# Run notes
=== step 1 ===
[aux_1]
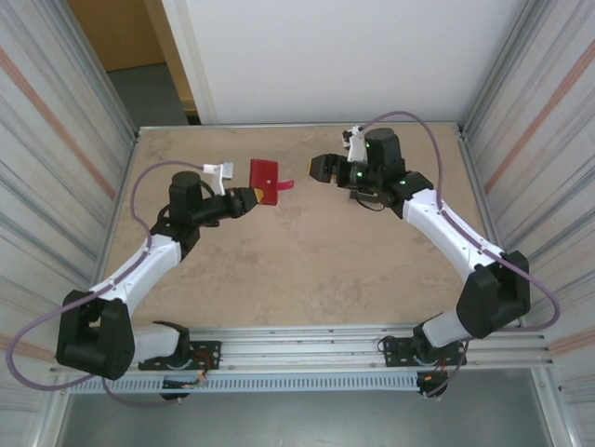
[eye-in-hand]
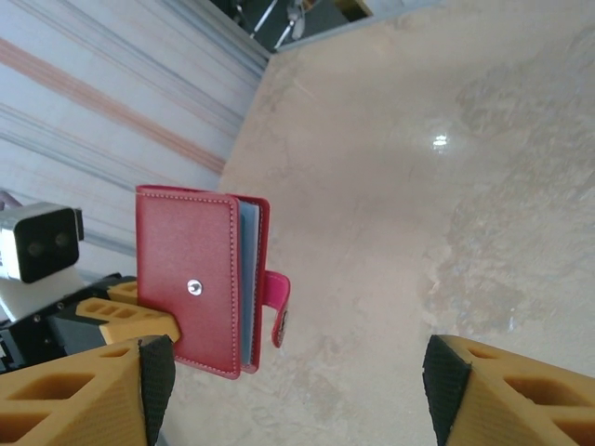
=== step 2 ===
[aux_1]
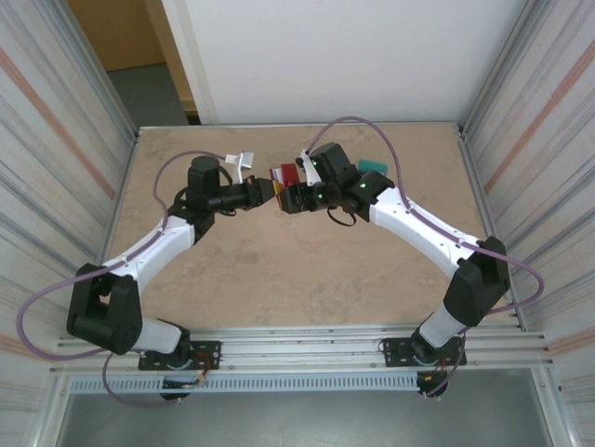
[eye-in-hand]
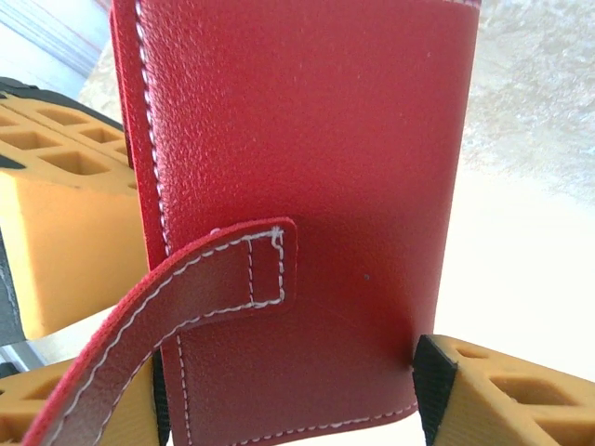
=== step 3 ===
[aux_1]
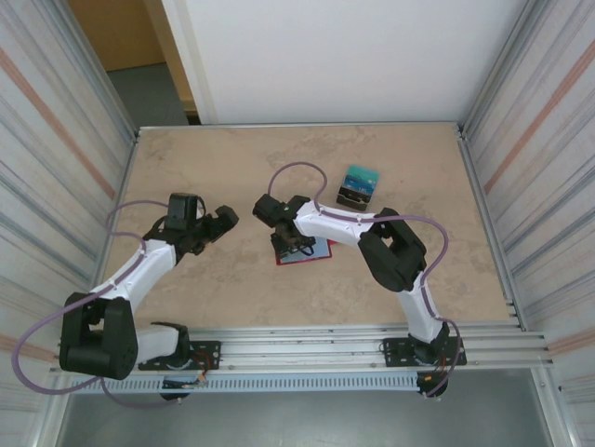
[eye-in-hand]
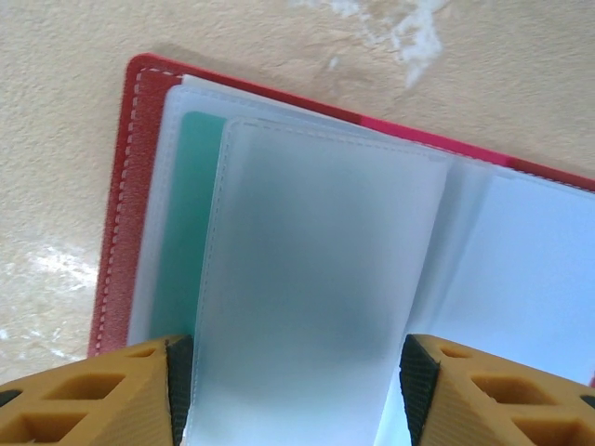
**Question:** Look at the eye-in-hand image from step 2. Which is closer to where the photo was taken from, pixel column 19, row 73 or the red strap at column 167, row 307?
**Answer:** The red strap at column 167, row 307

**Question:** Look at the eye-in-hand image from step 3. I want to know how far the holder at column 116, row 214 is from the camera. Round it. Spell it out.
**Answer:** Ten centimetres

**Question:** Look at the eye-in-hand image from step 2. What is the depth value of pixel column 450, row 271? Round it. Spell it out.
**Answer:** Twenty-eight centimetres

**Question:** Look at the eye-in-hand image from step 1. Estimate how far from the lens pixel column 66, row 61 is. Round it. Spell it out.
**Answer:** Fifty-nine centimetres

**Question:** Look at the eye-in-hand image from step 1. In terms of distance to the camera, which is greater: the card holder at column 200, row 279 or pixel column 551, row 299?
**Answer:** Pixel column 551, row 299

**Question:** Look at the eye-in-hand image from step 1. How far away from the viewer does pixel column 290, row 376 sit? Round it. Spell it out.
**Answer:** Forty-three centimetres

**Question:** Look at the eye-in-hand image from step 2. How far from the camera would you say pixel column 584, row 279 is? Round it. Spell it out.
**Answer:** Twenty-five centimetres

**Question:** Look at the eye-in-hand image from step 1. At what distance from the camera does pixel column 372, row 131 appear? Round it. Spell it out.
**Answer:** Forty-seven centimetres

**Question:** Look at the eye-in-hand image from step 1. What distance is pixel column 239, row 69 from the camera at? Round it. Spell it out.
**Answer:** Seventy-seven centimetres

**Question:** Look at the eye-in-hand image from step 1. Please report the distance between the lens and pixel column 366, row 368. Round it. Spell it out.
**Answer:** Thirty-seven centimetres

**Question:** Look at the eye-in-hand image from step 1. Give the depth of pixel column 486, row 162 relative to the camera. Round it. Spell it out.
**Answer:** Thirty-five centimetres

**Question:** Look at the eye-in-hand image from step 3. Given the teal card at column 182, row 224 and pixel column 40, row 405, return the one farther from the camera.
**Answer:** The teal card at column 182, row 224

